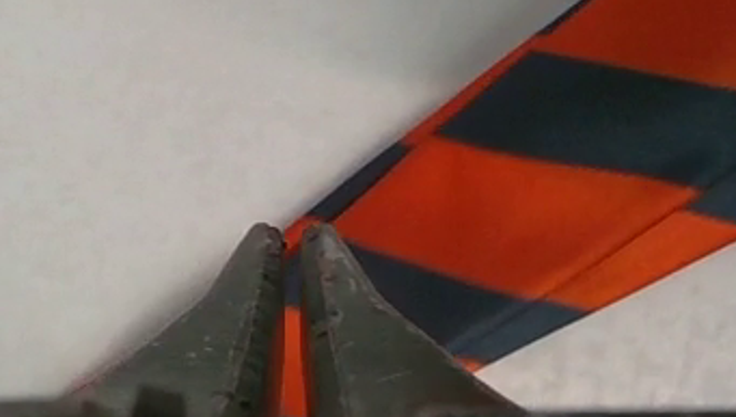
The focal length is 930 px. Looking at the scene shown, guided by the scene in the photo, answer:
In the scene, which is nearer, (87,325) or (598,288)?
(598,288)

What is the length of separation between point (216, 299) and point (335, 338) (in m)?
0.02

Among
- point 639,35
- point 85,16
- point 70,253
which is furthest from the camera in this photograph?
point 70,253

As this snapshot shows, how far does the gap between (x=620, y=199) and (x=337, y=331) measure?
0.08m

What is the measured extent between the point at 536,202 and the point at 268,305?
0.07 metres

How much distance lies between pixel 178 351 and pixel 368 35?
3.63 inches

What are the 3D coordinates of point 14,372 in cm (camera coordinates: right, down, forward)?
(-9.4, 4.3, 24.2)

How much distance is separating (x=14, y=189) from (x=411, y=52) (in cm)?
10.8

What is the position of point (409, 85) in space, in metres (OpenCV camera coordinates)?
(0.007, -0.023, 0.173)

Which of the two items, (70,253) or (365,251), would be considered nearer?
(365,251)

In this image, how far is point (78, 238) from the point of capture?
0.22 meters

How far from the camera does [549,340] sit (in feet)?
0.60

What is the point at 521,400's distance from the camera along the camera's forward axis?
0.19m

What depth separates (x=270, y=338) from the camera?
115 millimetres

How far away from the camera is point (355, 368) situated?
0.09 m

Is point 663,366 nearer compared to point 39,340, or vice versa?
point 663,366

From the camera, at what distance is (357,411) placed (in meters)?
0.08

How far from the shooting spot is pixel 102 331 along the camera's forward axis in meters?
0.23

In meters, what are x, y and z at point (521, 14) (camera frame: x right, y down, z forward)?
(0.026, -0.034, 0.161)

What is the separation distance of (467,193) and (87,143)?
89 mm

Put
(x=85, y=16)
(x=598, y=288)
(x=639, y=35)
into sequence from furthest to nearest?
(x=85, y=16) > (x=598, y=288) > (x=639, y=35)

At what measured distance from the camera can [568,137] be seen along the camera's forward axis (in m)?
0.16

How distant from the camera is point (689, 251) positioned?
16.3cm
